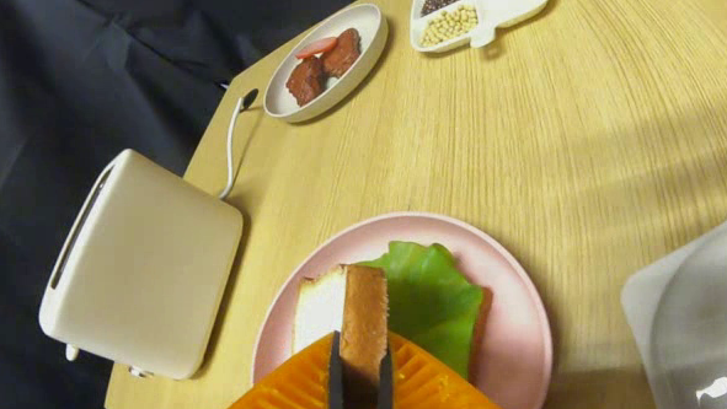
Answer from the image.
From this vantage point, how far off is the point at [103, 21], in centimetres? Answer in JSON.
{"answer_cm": 82.2}
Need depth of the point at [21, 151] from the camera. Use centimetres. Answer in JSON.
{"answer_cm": 70.0}
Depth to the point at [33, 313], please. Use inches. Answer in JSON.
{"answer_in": 25.9}
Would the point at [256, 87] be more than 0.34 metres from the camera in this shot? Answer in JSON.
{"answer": true}
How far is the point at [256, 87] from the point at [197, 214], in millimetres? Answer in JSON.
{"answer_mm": 378}
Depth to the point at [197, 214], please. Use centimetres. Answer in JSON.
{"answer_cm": 37.2}
